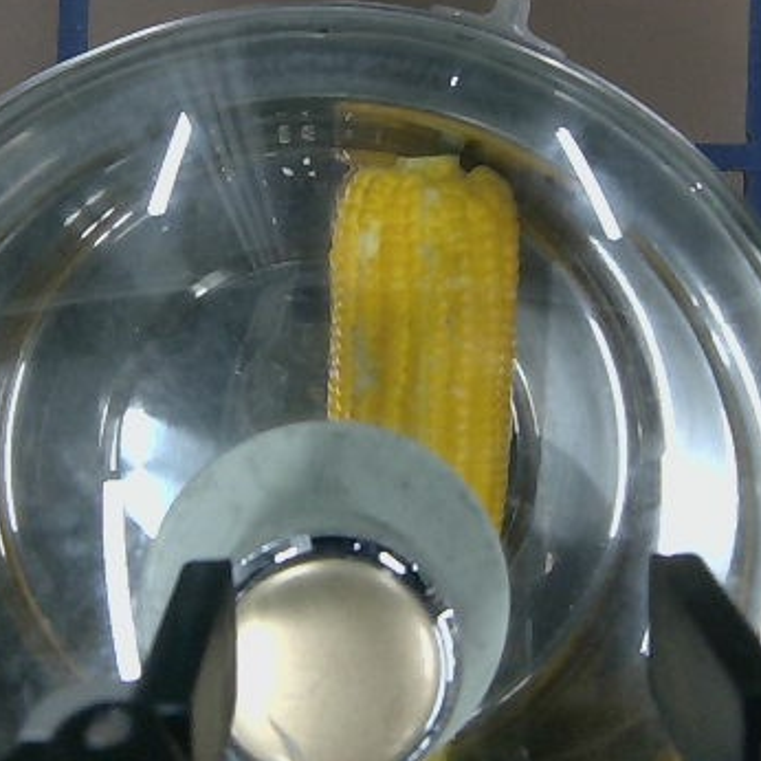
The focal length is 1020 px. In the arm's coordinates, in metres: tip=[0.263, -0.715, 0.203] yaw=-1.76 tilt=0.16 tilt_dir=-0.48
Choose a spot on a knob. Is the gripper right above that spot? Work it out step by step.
Knob: at (337, 652)
Spot straight below the gripper: (435, 596)
Error right in the picture ~ -0.016 m
Error up in the picture ~ -0.008 m
Picture right, in the arm's axes = (cos(yaw), sin(yaw)) = (cos(-1.76), sin(-1.76)) = (-0.188, -0.982)
Picture up, in the arm's axes = (-sin(yaw), cos(yaw)) = (0.982, -0.188)
Move = error right * picture right + error up * picture up = -0.016 * (-0.188, -0.982) + (-0.008) * (0.982, -0.188) = (-0.005, 0.017) m
Target = tip + move = (0.263, -0.715) + (-0.005, 0.017) = (0.258, -0.698) m
Length of the move = sqrt((-0.005)**2 + 0.017**2) = 0.018 m
Lined up (within 0.02 m)? 0.018 < 0.02, so yes
